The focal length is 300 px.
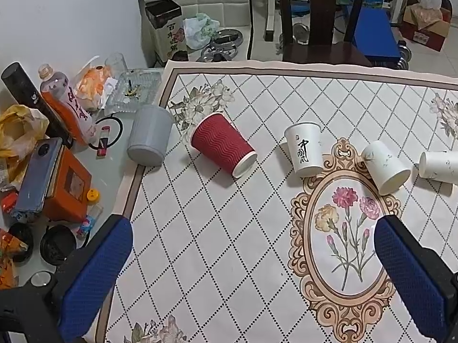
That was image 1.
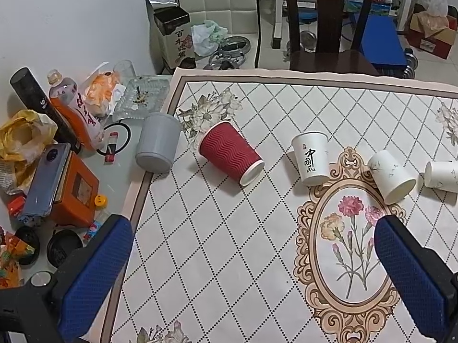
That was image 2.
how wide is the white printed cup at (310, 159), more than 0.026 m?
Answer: yes
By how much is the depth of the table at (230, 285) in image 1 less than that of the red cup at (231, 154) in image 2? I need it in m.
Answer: 0.097 m
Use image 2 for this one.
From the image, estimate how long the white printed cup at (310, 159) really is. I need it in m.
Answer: about 0.103 m
